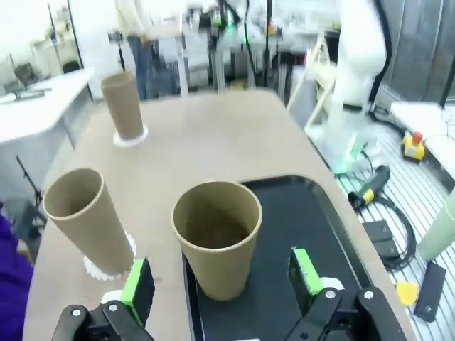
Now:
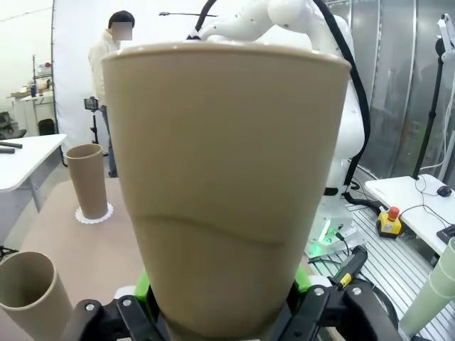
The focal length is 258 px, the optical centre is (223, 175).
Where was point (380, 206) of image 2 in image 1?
[405, 130]
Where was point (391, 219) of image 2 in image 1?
[415, 143]
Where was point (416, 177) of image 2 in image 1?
[443, 108]
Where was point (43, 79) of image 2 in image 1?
[62, 24]
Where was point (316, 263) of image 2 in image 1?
[341, 179]
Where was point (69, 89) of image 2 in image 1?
[90, 29]
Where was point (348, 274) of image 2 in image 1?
[371, 191]
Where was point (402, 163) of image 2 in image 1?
[432, 93]
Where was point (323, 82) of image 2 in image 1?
out of view
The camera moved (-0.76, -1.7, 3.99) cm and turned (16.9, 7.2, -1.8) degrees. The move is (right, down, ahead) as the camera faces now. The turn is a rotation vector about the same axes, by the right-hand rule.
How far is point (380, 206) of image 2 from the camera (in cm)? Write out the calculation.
Same point in image 1: (405, 130)
Lens distortion: too large to triangulate
Estimated depth ≈ 85.7 cm
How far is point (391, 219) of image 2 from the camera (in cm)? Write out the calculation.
Same point in image 1: (415, 143)
Lens distortion: too large to triangulate
Estimated depth ≈ 73.5 cm
